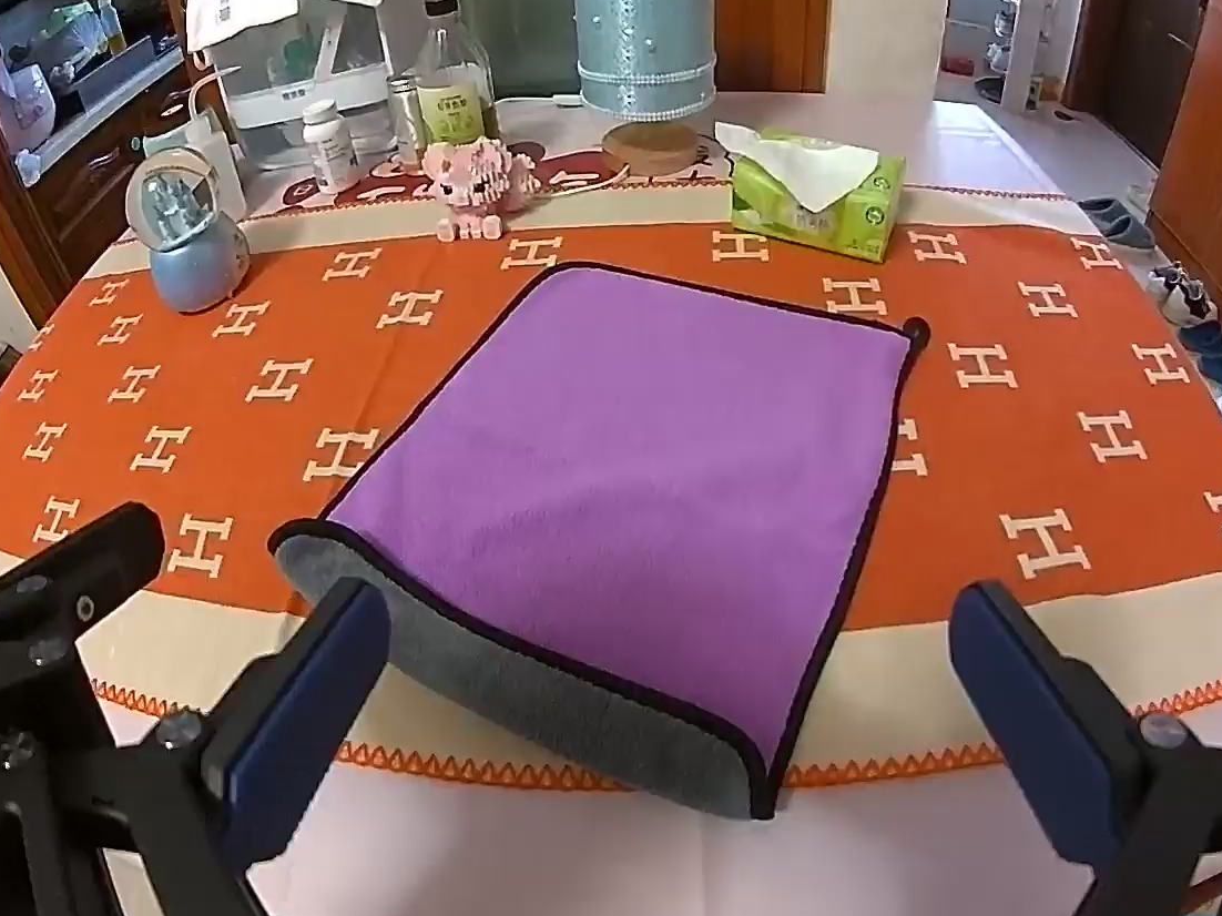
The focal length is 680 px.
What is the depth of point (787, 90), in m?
0.825
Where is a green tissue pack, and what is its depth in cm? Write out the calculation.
Pixel: (792, 182)
Endpoints: (731, 172), (897, 211)
Size in the image = sqrt((897 - 731)^2 + (211 - 172)^2) = 171 px
Real size: about 13.6 cm
Distance from the camera = focal length * real size / size in the image = 680 * 13.6 / 171 = 54.1 cm
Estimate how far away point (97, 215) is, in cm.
122.0
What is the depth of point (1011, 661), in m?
0.092
